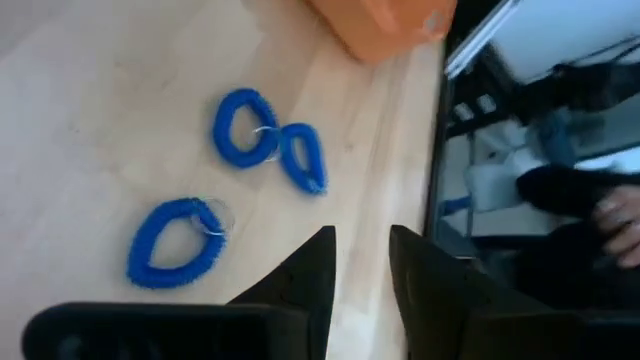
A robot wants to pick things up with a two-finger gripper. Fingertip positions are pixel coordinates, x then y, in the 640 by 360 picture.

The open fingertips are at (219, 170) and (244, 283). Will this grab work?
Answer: No

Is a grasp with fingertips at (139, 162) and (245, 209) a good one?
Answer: No

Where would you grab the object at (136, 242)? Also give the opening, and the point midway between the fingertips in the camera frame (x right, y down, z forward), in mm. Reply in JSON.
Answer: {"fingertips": [[163, 181], [185, 305]], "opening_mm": 68, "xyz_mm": [-81, 32, 176]}

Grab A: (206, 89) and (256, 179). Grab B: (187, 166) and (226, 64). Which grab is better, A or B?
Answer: A

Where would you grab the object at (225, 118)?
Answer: [[248, 179], [252, 87]]

